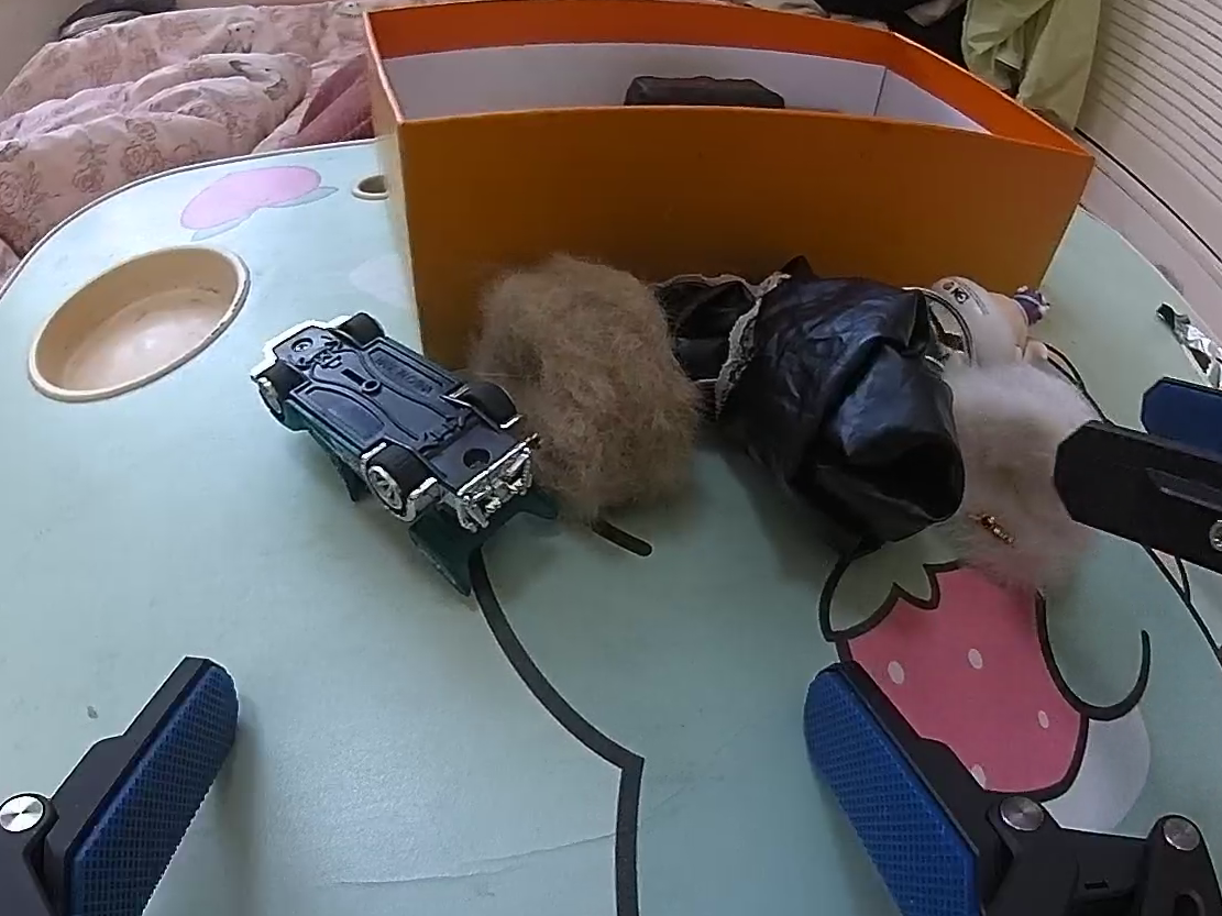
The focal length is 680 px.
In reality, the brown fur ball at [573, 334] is 31 mm wide.
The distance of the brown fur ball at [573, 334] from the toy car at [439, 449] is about 32 mm.
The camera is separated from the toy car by 118 mm.
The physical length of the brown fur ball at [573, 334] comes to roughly 50 mm.
